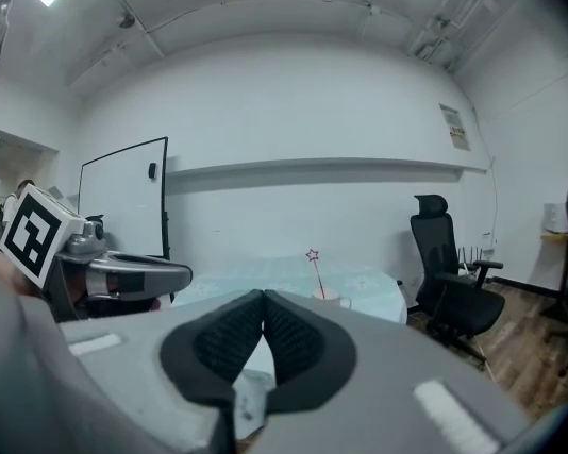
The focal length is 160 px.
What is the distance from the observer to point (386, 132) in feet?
3.72

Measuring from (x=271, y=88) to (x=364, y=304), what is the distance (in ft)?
5.13

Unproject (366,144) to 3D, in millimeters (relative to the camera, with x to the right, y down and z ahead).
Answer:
(672, -640, 1125)

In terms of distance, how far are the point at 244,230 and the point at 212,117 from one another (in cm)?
97.0

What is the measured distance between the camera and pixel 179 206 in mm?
1199

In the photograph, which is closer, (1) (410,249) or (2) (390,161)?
(2) (390,161)

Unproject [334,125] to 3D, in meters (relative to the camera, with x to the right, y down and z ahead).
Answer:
(0.416, -0.779, 1.106)

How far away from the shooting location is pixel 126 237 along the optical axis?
0.90 meters

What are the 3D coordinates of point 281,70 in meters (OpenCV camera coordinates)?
(0.018, -1.384, 1.056)

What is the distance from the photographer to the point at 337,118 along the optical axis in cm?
110.5

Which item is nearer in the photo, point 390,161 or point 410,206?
point 390,161

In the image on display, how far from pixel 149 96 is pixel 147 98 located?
0.03 meters

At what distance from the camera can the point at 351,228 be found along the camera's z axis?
4.278 ft

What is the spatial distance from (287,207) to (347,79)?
1.33 m

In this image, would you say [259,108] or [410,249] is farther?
[410,249]

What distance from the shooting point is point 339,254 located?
1307mm

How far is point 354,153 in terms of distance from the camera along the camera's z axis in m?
1.12

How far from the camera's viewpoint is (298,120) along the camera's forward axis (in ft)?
3.57

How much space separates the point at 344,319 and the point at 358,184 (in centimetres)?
141.8

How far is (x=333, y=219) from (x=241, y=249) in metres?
0.77

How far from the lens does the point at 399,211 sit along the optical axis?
4.363ft
